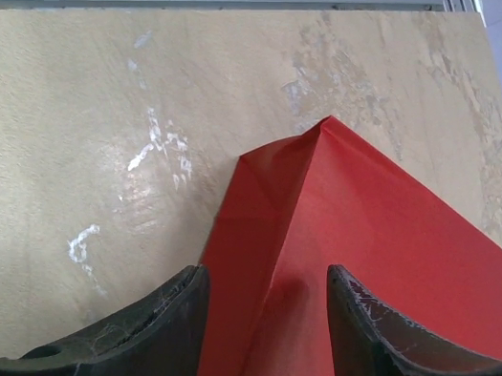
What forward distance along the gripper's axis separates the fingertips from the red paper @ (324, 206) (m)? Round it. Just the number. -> 0.03
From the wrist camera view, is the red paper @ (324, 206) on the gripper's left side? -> no
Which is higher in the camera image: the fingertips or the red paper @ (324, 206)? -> the red paper @ (324, 206)
